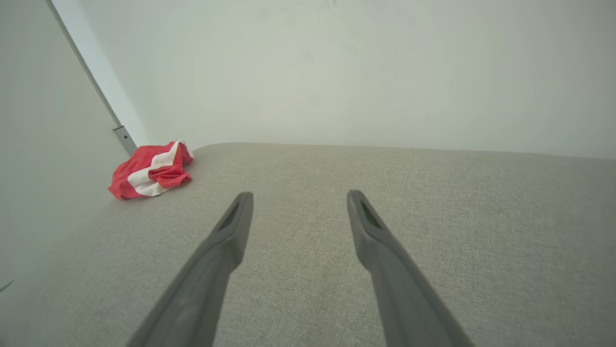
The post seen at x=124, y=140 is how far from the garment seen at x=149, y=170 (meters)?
roughly 0.794 m
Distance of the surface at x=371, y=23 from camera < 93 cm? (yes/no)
yes
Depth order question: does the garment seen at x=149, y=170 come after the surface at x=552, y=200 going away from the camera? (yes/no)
yes
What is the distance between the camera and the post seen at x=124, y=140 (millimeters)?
That's 984 mm.
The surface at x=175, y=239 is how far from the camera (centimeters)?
30.3 cm.
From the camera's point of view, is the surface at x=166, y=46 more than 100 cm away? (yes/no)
no
